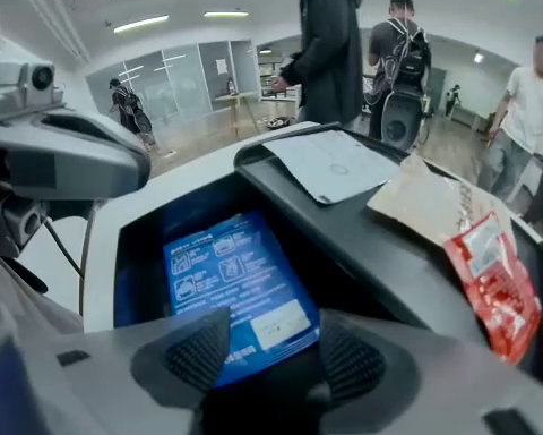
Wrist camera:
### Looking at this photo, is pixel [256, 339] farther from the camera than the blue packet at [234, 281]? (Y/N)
N

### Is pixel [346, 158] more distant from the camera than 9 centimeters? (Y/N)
Y

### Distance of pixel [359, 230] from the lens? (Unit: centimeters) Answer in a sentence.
Along the camera's viewing axis, pixel [359, 230] is 8.1 centimeters out.

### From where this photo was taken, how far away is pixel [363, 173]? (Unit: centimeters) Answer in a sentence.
From the lens, pixel [363, 173] is about 11.4 centimeters away.

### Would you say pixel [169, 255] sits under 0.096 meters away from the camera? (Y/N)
N

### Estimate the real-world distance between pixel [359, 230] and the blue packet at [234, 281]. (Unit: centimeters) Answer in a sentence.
The vector from pixel [359, 230] to the blue packet at [234, 281] has a length of 9.0 centimeters.

